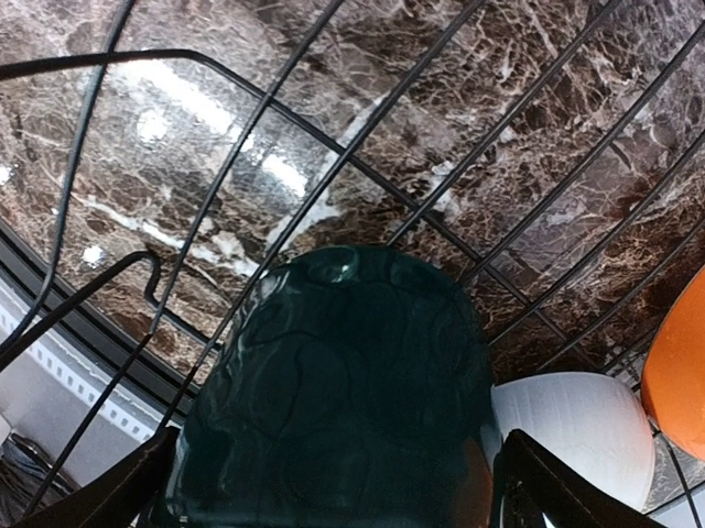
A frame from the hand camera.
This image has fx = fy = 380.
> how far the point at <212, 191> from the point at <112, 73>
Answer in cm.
6.5 cm
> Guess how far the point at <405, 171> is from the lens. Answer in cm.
12.2 cm
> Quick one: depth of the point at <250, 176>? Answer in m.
0.131 m
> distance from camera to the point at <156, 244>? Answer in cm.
15.4 cm
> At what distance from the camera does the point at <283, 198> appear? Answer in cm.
13.4 cm
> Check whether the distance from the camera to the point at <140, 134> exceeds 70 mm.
yep
